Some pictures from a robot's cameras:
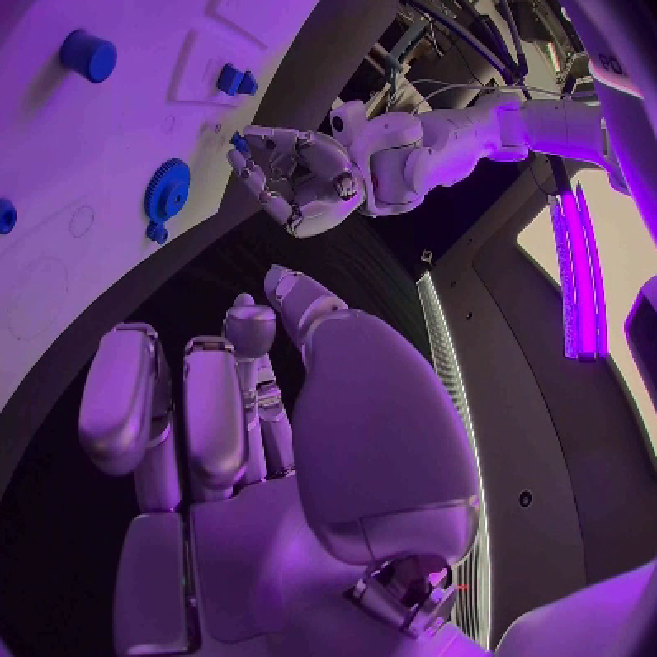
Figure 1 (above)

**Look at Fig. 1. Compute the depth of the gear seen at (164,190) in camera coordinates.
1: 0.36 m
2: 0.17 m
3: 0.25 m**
2

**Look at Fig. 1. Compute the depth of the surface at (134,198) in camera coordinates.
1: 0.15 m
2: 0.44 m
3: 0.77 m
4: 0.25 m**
1

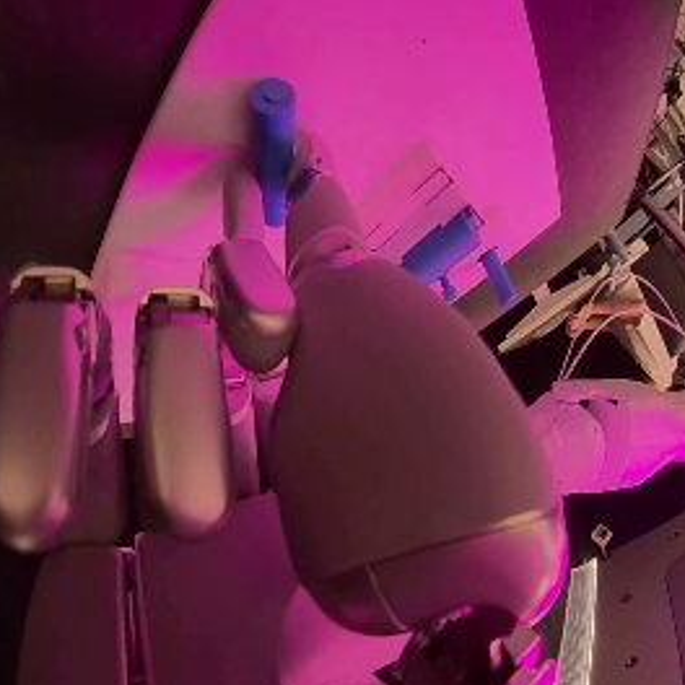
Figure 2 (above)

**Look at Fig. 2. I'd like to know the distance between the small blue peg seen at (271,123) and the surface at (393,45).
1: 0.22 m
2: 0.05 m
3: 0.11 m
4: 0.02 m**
2

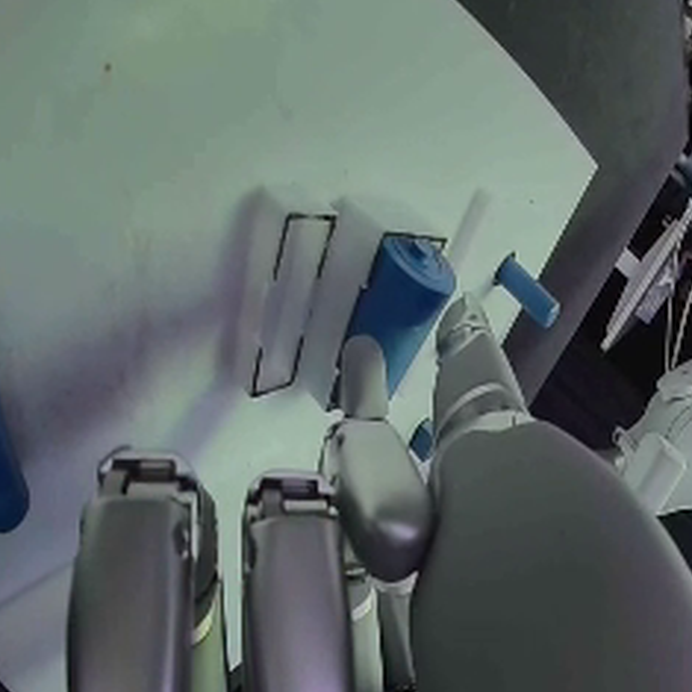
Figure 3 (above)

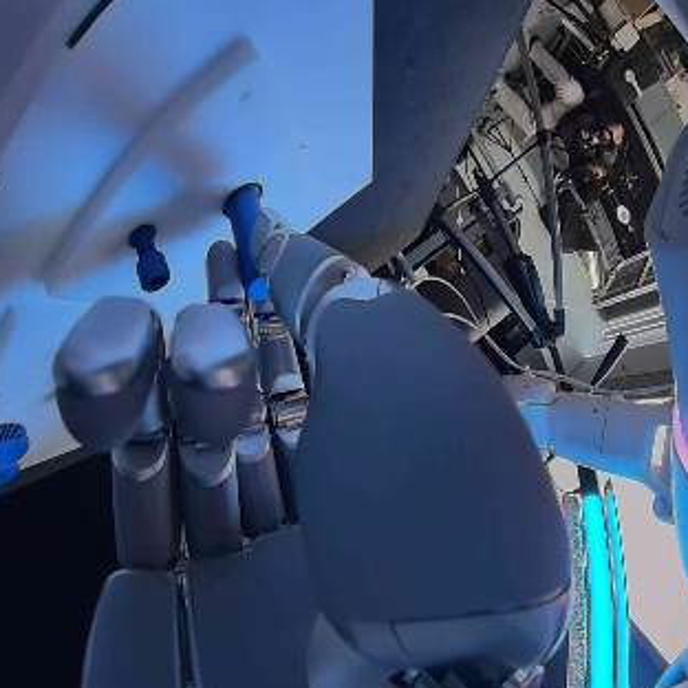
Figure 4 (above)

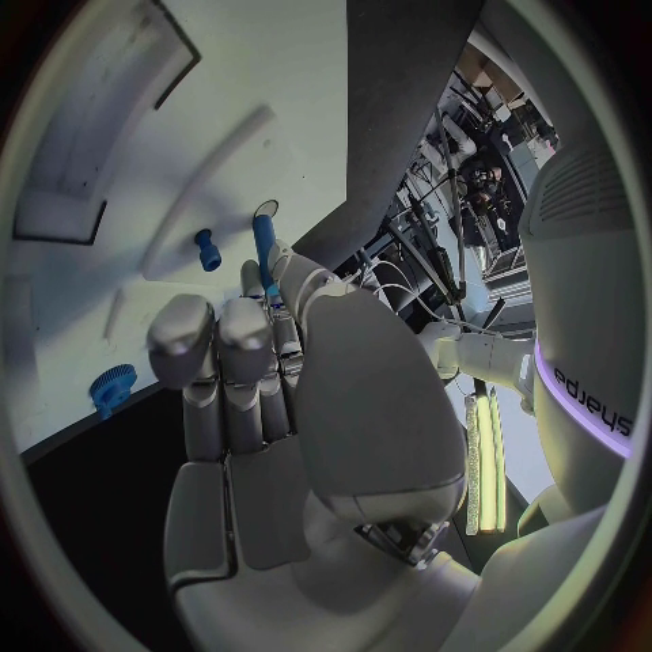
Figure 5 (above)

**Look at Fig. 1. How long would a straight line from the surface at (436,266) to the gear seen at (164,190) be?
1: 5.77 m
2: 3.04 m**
2

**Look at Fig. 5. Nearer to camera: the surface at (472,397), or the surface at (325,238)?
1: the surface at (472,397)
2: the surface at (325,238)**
2

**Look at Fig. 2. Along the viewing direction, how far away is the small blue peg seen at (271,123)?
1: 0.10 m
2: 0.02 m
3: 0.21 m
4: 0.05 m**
1

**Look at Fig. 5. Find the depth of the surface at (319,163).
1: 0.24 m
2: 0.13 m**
2

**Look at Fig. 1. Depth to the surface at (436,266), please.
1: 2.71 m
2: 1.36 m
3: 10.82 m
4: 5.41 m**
1

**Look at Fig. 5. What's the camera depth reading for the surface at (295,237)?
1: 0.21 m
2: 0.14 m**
1

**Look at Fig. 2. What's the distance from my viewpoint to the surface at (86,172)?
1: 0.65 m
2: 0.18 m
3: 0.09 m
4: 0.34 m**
3

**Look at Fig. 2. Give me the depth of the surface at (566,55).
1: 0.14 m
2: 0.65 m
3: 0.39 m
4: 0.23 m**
1

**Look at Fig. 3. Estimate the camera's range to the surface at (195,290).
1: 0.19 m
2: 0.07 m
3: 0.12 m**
3

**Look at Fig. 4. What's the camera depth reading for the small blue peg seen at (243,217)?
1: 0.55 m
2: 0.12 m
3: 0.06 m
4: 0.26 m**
2

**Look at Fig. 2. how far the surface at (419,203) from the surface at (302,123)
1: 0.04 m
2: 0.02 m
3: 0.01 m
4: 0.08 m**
4

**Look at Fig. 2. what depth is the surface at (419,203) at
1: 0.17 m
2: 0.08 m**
1

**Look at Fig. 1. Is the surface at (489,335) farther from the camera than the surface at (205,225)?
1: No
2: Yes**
2

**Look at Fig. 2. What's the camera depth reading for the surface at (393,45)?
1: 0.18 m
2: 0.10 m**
2

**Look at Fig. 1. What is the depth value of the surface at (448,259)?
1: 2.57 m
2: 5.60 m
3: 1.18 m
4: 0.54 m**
1

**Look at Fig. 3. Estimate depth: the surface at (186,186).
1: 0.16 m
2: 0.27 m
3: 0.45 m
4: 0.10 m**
4

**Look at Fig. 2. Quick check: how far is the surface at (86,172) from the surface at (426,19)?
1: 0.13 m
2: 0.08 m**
1

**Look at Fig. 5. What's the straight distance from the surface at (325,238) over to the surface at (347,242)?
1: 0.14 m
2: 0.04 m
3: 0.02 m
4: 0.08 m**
1

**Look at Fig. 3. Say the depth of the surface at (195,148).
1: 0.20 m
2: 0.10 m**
2

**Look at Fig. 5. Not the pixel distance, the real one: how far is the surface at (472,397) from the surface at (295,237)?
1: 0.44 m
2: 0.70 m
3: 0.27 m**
2

